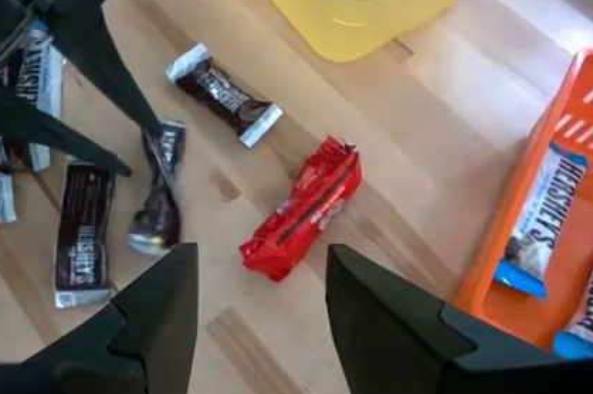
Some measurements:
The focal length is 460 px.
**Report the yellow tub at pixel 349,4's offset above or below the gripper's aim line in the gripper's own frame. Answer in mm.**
Up by 62 mm.

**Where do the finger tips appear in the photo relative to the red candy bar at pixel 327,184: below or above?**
Below.

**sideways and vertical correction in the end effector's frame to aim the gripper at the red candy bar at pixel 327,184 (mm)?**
Right by 39 mm and down by 23 mm.

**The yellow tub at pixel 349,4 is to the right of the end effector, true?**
Yes.

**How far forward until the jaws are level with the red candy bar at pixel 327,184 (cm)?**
Approximately 12.5 cm.

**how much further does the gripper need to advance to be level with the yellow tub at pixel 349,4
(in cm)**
Approximately 15.4 cm.

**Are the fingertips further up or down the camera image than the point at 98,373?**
Up.

